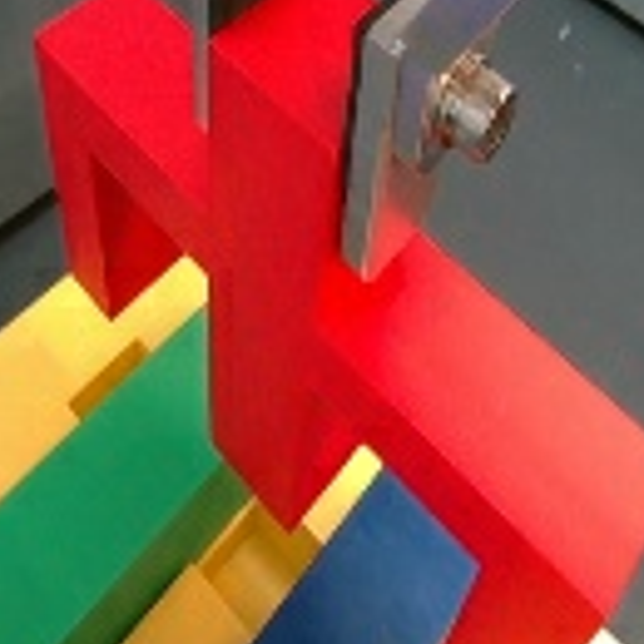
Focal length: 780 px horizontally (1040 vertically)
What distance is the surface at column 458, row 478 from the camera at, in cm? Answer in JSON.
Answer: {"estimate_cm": 13.8}
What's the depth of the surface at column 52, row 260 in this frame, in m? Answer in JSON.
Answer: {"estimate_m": 0.365}
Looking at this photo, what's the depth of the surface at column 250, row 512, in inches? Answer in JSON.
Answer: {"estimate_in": 10.6}
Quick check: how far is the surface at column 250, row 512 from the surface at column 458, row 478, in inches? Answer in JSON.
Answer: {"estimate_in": 5.6}
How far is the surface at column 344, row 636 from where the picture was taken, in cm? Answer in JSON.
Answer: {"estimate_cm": 21.0}
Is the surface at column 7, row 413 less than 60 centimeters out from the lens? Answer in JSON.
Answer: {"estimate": true}
